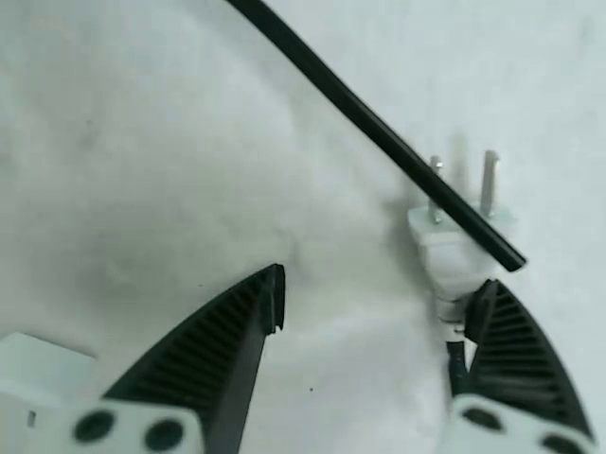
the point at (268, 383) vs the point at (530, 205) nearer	point at (530, 205)
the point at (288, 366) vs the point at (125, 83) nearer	point at (125, 83)
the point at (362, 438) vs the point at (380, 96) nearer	point at (380, 96)
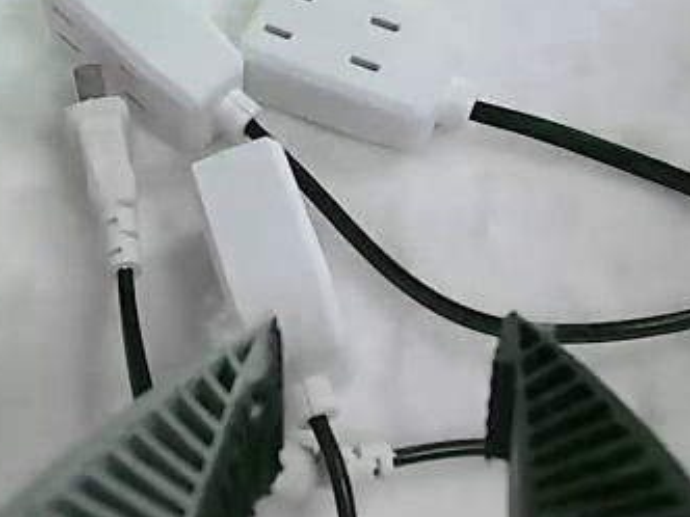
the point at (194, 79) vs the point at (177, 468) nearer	point at (177, 468)
